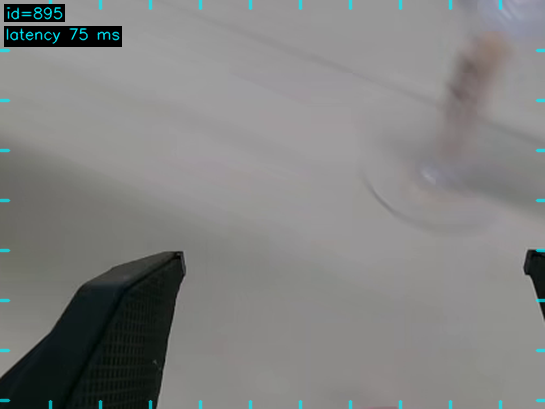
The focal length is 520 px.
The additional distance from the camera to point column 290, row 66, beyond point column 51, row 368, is 26.6 cm.
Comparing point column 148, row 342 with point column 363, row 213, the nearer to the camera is point column 148, row 342.
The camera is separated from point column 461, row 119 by 23.6 cm.
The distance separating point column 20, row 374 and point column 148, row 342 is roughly 2.3 cm.
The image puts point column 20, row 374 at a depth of 6.2 cm.
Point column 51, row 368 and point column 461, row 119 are 21.7 cm apart.
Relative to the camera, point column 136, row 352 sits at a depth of 7.7 cm.
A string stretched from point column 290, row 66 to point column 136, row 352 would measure 27.7 cm.
